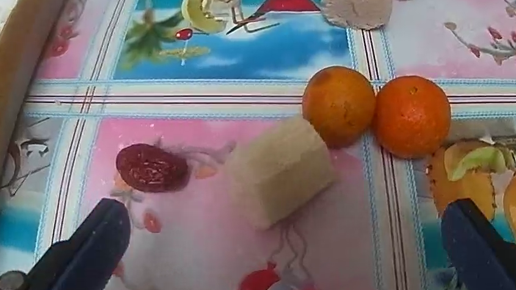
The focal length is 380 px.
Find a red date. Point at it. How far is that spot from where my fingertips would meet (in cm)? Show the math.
Where the fingertips would meet: pixel (284, 190), depth ≈ 13.1 cm
Red date: pixel (149, 169), depth ≈ 14.0 cm
Ahead = object depth - fingertip depth = 14.0 - 13.1 = 0.9 cm
Right of the fingertips ≈ -5.3 cm
Down from the fingertips ≈ -0.5 cm
Total distance = √(ahead² + right² + down²) = √(0.9² + (-5.3)² + (-0.5)²) = 5.4 cm
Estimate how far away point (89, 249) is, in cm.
8.0
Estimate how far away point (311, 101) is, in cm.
14.8
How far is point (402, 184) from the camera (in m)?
0.153
